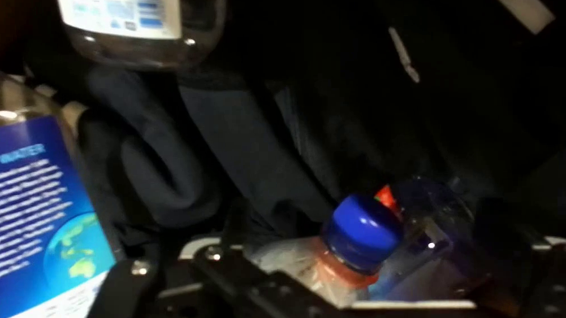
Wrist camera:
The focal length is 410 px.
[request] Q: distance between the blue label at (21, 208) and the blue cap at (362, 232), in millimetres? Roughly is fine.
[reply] 144
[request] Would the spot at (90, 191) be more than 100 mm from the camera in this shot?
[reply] yes
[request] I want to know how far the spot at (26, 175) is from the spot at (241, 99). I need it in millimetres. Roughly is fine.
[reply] 98
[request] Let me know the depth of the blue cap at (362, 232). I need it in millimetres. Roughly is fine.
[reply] 175
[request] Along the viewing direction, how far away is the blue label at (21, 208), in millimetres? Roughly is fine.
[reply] 175
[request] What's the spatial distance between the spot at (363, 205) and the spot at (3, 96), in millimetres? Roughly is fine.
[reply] 162
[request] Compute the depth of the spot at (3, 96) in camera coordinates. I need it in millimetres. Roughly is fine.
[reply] 181
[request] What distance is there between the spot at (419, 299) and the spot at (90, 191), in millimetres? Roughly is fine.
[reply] 177
